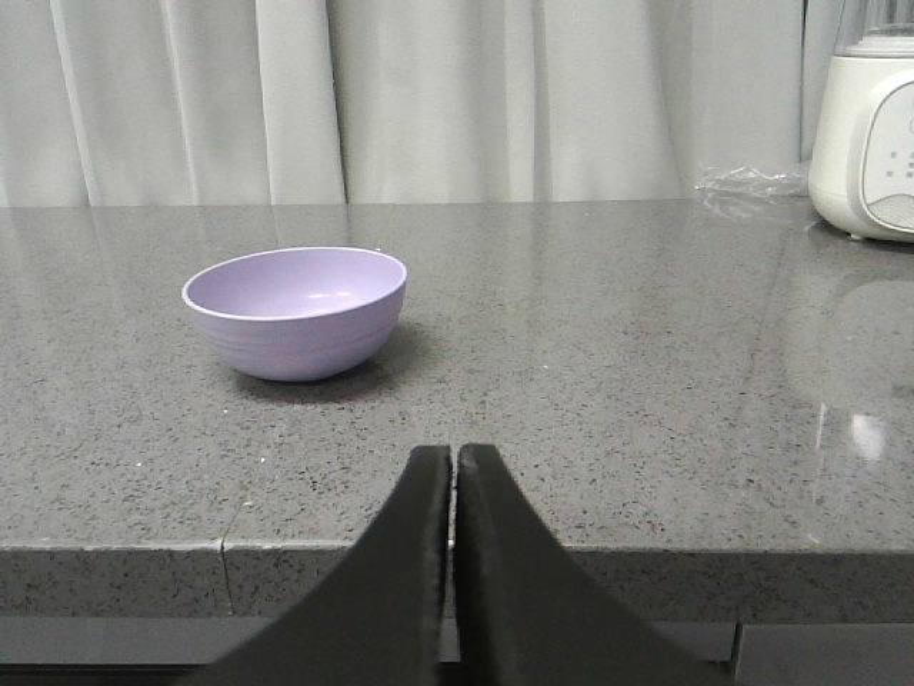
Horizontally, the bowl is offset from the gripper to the left.
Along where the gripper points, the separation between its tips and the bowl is 34.8 cm.
